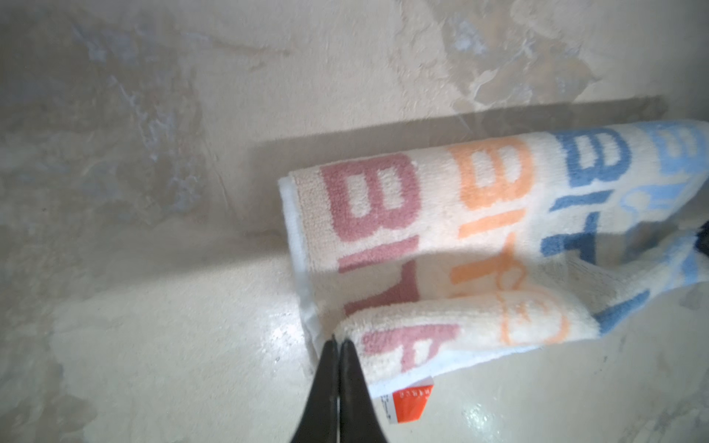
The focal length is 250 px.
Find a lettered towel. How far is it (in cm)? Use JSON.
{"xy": [471, 253], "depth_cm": 13.2}
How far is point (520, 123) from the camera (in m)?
0.15
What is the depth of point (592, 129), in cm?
13.8
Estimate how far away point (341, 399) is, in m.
0.07
